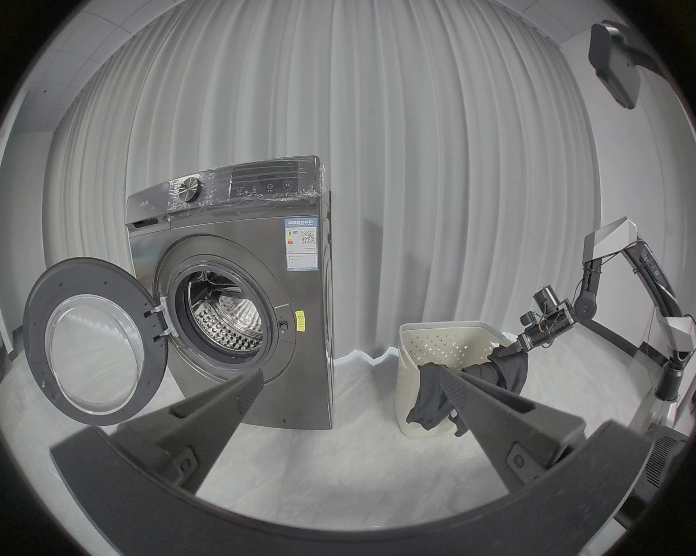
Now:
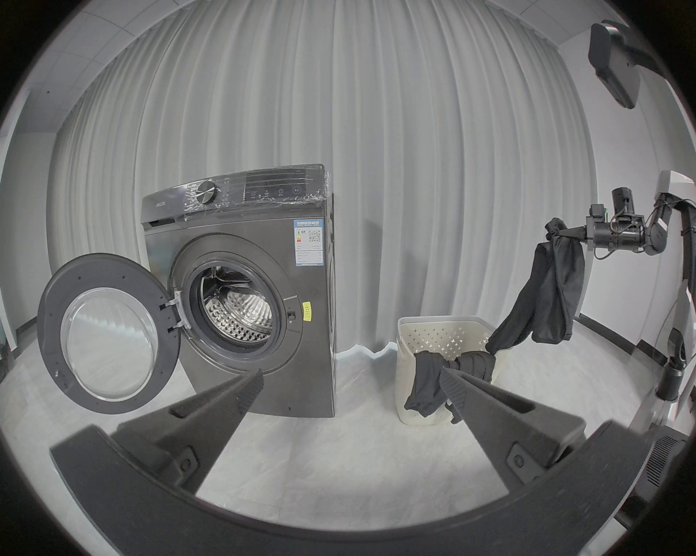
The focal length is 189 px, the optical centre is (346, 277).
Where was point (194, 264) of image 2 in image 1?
[179, 268]
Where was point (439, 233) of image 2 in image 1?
[442, 234]
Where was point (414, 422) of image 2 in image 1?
[416, 434]
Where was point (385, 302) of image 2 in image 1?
[385, 306]
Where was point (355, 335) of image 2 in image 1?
[353, 340]
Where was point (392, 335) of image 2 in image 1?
[392, 340]
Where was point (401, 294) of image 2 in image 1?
[402, 298]
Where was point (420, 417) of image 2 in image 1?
[422, 430]
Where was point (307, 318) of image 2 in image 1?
[300, 328]
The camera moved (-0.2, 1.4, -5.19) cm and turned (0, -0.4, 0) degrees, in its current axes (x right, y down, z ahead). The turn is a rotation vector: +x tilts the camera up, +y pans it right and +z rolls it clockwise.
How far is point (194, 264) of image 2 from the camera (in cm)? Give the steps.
Match in image 1: (179, 268)
Lens distortion: too large to triangulate
Estimated depth: about 46.2 cm
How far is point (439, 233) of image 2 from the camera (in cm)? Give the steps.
Match in image 1: (442, 234)
Lens distortion: too large to triangulate
Estimated depth: about 87.6 cm
